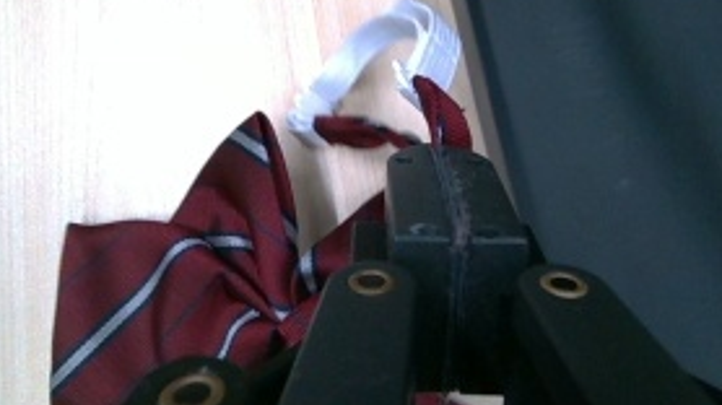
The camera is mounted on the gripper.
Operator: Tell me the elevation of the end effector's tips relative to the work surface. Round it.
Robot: approx. 9 cm
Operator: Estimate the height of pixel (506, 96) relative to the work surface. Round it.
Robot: approx. 0 cm
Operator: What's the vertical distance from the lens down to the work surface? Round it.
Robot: approx. 20 cm
